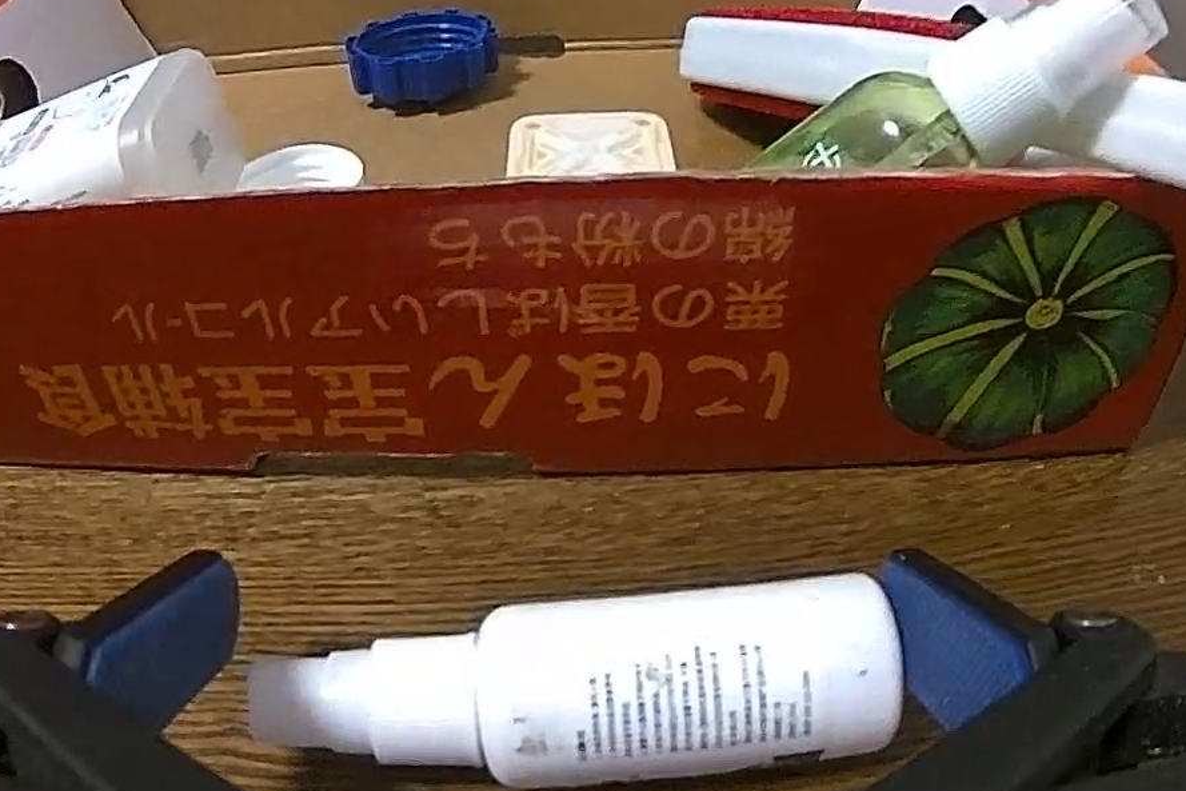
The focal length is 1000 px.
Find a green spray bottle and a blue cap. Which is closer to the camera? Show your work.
Green spray bottle: at (951, 102), depth ~ 15.0 cm
Blue cap: at (422, 60), depth ~ 32.1 cm
Depths: 15.0 < 32.1
Answer: green spray bottle
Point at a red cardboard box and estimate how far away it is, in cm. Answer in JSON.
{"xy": [455, 346], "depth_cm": 17.4}
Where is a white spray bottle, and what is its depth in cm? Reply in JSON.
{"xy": [615, 698], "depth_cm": 12.9}
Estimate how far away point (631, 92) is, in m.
0.34
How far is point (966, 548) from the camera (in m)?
0.17
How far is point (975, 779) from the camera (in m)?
0.07
